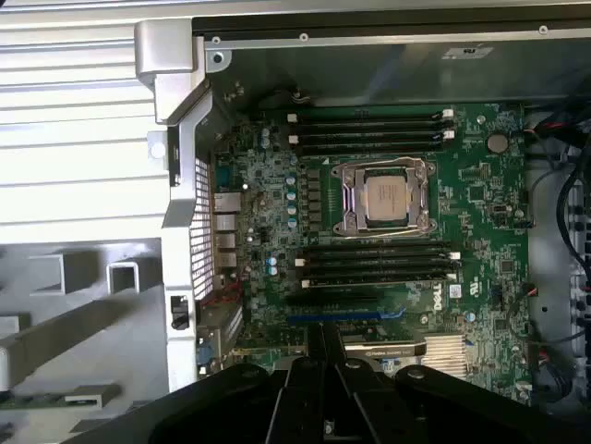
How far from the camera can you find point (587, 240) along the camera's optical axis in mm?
346

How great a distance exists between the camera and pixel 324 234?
1.176 feet

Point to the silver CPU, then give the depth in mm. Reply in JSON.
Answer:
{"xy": [385, 196], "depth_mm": 351}

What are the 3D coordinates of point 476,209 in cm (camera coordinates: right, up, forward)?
(17.9, 1.6, 35.7)

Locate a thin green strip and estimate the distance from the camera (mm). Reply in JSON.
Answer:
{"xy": [56, 400], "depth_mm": 363}

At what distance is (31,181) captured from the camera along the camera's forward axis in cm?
38.0

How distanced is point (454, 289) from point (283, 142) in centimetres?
22.2

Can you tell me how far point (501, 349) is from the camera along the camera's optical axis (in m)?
0.361

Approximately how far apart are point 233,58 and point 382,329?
0.245 metres

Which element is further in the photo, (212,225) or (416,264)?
(416,264)

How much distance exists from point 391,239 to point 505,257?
0.381ft

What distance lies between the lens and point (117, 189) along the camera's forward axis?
380mm

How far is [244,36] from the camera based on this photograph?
208 mm

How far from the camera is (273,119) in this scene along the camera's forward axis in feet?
1.174

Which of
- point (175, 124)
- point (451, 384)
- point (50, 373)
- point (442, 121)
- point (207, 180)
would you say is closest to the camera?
point (451, 384)

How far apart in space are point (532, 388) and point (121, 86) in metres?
0.523

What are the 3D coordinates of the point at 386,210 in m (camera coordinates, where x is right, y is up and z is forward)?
(0.088, 0.015, 0.351)

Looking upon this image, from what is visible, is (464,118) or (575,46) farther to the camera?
(464,118)

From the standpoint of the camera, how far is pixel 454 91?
326 mm
